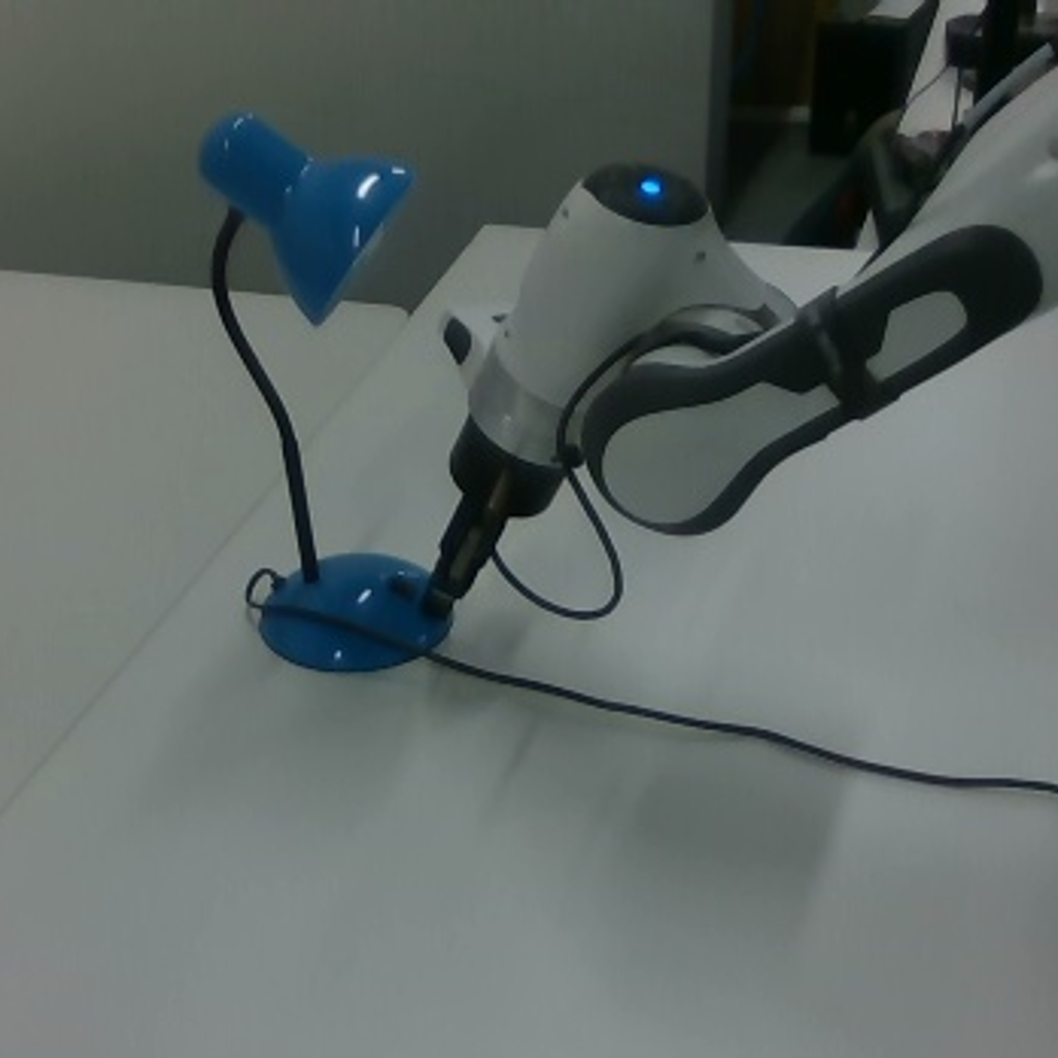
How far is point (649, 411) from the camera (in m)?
0.999
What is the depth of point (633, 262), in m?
1.037
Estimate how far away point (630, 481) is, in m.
1.017
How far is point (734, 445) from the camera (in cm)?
98.9
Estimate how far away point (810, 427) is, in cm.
97.4
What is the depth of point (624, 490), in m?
1.024
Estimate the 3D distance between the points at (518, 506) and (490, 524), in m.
0.023
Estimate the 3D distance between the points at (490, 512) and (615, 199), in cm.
22.9
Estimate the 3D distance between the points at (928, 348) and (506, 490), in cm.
31.5
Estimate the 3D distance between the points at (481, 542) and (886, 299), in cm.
34.8
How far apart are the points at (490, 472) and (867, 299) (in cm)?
30.2
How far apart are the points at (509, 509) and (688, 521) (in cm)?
18.6
